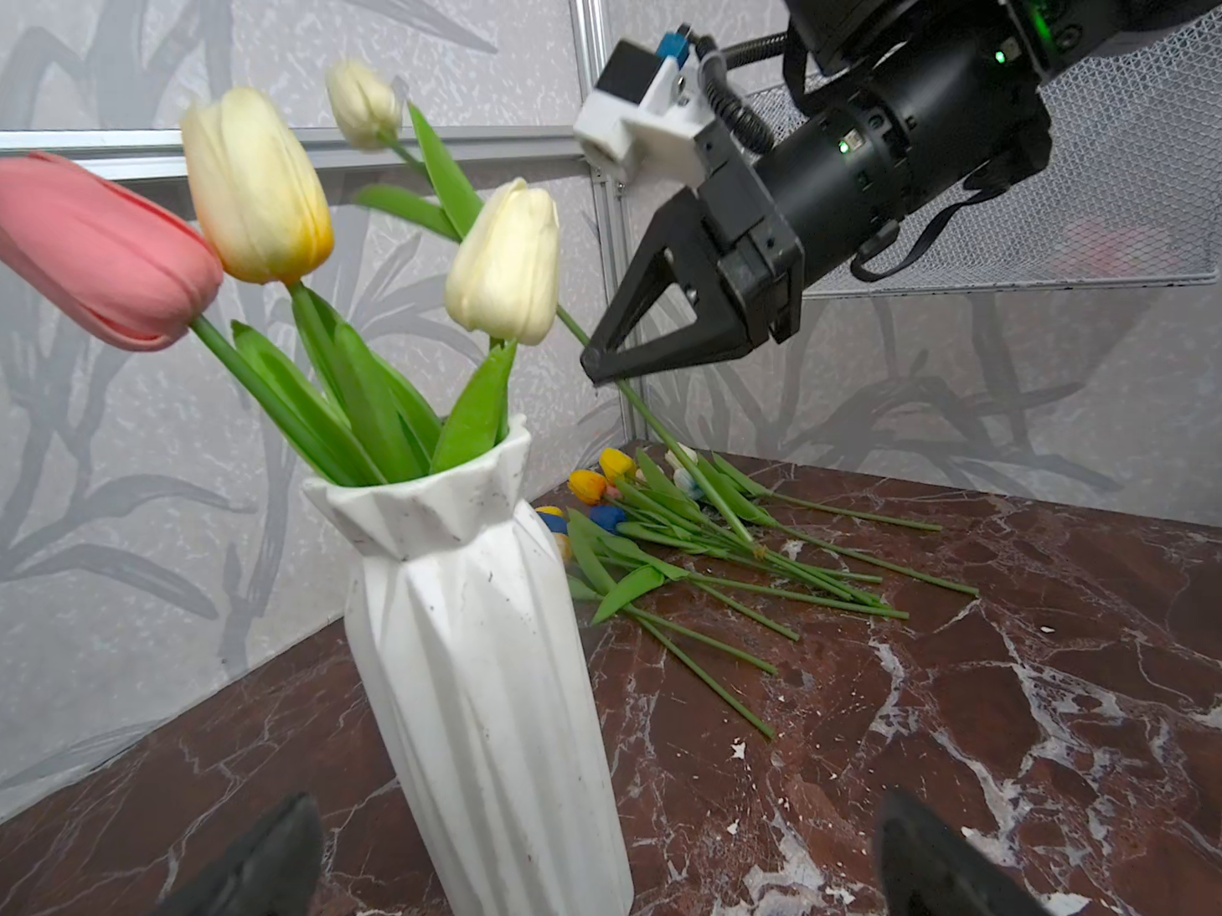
Input: Checking: how far is the pink artificial tulip at [110, 256] from my camera right now?
Output: 12.9 centimeters
Input: Planning a pinch grasp: is the cream tulip at [261, 207] narrower than the 1.9 centimeters finger gap?
Output: No
Input: Farther one, the yellow tulip at [613, 462] or the cream tulip at [261, 207]?
Output: The yellow tulip
